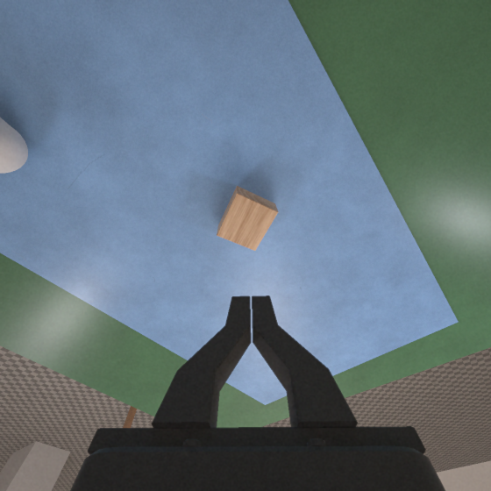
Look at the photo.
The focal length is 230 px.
Along the tool's pointing axis, how far past the tip is the block at <246, 218>? (Unit: centimetres) Number only. 8.4
Which direction and how far sideways to align the fingertips with the block at <246, 218>? (Unit: centimetres) Number only. Positive means right. -0.2
Advance the TCP 7 centimetres along its approach direction: would it remain short of the spot at pixel <156, 170>? Yes
how do i move the hand so it points straight at the spot at pixel <366, 196>, left/right and up/down
(Unit: centimetres) Number only. Count right and up as positive. +10.1, +2.2
If the end effector travels 20 centimetres straight along where it's pointed, does it stop short of the spot at pixel <366, 196>? No
